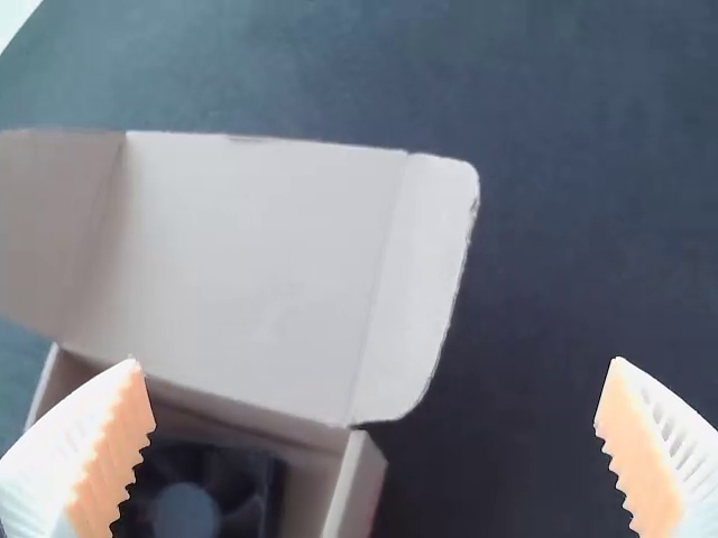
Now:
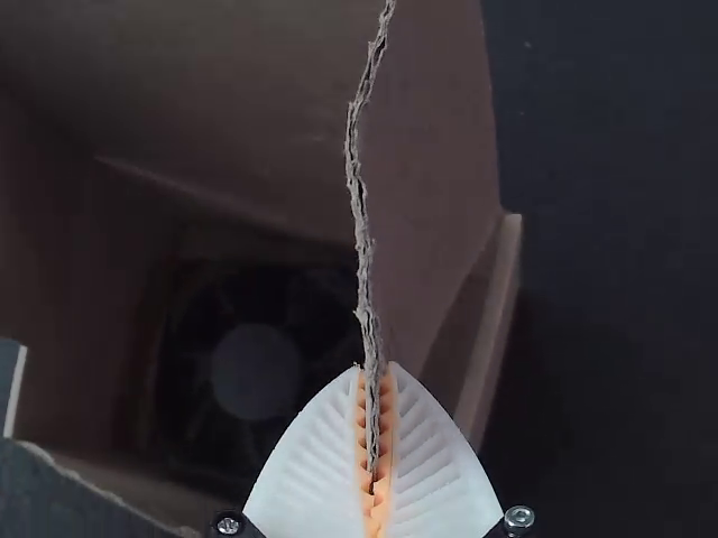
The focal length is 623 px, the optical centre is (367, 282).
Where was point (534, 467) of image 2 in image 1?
out of view
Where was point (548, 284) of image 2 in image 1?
[416, 463]
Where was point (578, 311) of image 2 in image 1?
[439, 484]
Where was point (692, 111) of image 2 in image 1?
[562, 309]
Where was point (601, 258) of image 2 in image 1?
[462, 442]
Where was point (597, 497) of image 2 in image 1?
out of view
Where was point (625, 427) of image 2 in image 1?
out of view
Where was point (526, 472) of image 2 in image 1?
out of view
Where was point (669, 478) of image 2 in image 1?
out of view
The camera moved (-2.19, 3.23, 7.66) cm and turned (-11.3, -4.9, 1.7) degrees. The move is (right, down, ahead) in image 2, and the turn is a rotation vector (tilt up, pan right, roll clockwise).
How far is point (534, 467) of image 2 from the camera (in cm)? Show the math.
In image 1: out of view, so can't triangulate
Depth: about 24.4 cm
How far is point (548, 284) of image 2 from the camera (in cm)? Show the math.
In image 1: (416, 463)
Lens distortion: too large to triangulate
Depth: about 26.5 cm
